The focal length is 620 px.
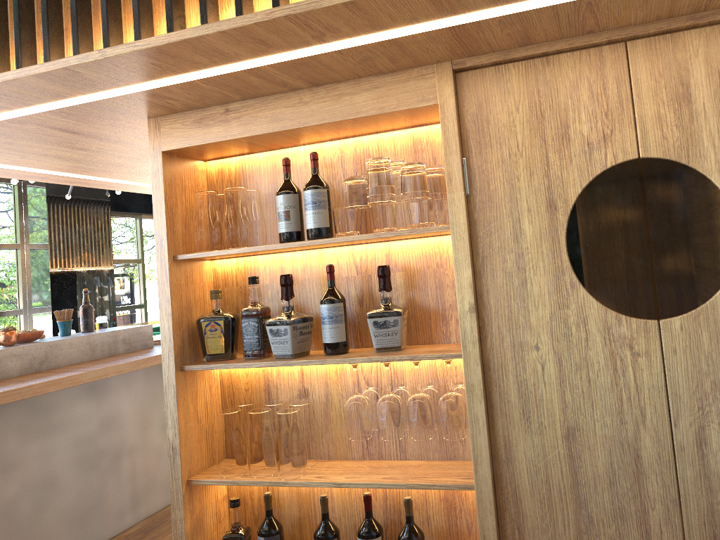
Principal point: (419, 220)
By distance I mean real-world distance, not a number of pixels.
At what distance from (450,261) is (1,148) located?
180 cm

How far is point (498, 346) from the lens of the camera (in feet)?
5.94

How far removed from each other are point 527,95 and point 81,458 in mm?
3288

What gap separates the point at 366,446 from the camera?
7.05ft

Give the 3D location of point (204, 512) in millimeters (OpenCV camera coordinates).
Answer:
(-749, 1021, 2182)

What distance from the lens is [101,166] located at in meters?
2.94

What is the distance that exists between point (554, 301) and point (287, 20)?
1032 millimetres

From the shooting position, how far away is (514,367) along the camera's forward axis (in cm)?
179

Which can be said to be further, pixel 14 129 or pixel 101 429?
pixel 101 429

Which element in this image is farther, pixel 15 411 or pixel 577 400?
pixel 15 411

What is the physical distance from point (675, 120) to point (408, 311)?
103cm

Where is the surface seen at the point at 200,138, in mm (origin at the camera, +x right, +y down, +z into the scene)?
(-748, -279, 2125)

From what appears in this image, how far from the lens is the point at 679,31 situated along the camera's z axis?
1713 mm

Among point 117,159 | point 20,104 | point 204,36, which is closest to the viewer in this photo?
point 204,36

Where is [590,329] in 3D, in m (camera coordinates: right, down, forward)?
(0.48, 0.30, 1.74)

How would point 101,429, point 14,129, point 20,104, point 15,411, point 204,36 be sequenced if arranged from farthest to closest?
point 101,429 → point 15,411 → point 14,129 → point 20,104 → point 204,36

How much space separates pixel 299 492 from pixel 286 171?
1139 millimetres

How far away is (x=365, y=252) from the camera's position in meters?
2.18

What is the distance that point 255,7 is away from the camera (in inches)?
61.8

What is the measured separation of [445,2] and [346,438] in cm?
149

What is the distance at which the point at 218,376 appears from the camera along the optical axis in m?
2.33

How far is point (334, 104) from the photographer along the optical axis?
6.48ft

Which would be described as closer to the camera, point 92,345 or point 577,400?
point 577,400
